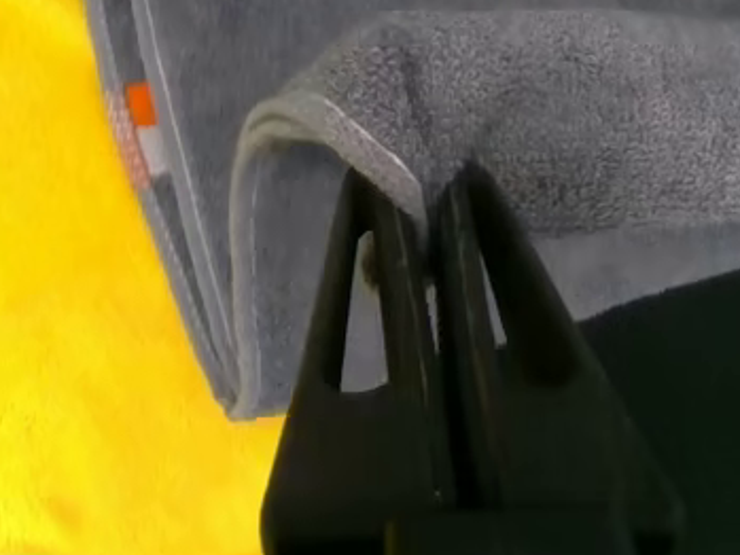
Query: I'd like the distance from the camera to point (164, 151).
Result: 7.9 inches
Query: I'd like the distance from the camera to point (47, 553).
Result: 7.6 inches
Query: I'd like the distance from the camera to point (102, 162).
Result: 8.0 inches
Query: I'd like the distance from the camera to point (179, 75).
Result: 7.8 inches
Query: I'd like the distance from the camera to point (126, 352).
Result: 8.0 inches
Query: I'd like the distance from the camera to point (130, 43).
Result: 7.7 inches
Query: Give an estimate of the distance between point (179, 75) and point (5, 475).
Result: 5.0 inches
